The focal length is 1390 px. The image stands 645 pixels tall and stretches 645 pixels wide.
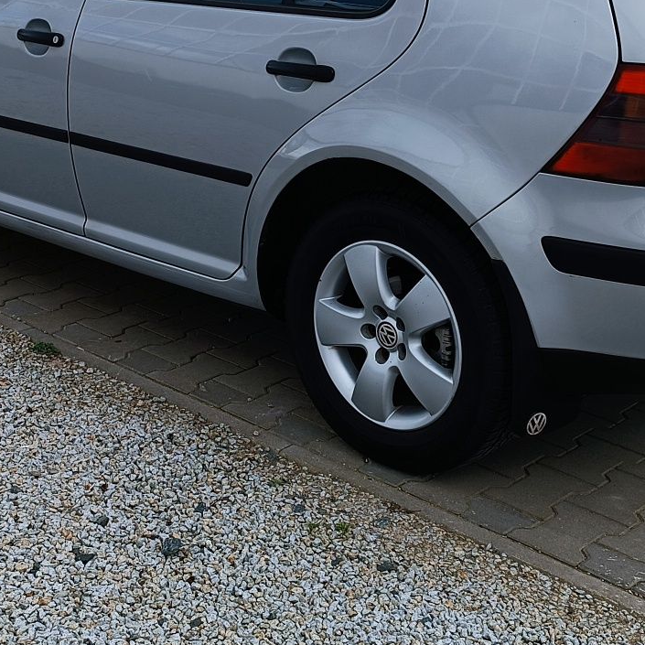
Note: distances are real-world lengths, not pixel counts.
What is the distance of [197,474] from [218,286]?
1.96 feet

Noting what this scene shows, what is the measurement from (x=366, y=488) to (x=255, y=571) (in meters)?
0.49

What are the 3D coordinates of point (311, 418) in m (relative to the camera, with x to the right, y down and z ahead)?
(-0.03, 0.28, 4.12)

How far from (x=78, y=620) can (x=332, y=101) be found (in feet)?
4.62

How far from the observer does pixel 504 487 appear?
12.3 feet

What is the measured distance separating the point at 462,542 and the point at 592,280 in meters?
0.75

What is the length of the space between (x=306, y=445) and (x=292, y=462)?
0.38 ft

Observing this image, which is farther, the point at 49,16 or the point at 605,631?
the point at 49,16

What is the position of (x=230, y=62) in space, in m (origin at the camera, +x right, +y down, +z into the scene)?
(-0.25, -0.71, 3.78)

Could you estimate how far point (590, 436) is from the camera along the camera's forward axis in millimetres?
4063

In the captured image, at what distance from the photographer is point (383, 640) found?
3.09m

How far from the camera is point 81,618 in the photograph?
124 inches

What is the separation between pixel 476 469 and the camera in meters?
3.84

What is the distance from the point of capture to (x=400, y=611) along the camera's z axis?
3.19 metres

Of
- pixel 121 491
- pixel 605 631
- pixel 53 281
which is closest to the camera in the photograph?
pixel 605 631

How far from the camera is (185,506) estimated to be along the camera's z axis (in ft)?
11.9

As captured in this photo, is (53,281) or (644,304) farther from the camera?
(53,281)

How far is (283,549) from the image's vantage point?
135 inches

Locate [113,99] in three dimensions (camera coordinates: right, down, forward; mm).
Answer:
(-619, -662, 4116)

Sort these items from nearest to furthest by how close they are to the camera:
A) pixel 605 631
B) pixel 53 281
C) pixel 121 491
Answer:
pixel 605 631
pixel 121 491
pixel 53 281

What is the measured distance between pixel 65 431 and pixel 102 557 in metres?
0.71

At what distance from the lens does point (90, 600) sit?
3216mm

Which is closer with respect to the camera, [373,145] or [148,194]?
[373,145]
